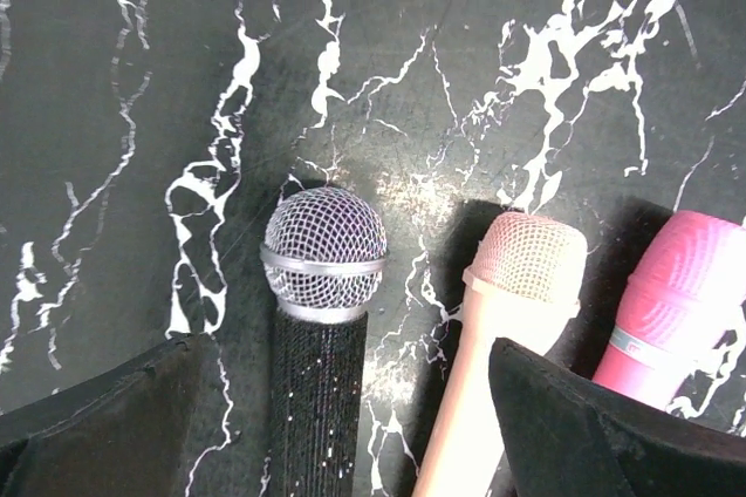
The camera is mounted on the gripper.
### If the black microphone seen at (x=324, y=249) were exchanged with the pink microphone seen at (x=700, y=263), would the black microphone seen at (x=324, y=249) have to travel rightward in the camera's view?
yes

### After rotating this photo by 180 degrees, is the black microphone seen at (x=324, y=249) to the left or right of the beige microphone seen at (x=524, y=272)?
right

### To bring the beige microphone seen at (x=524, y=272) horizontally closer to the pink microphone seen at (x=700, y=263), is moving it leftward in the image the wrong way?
yes

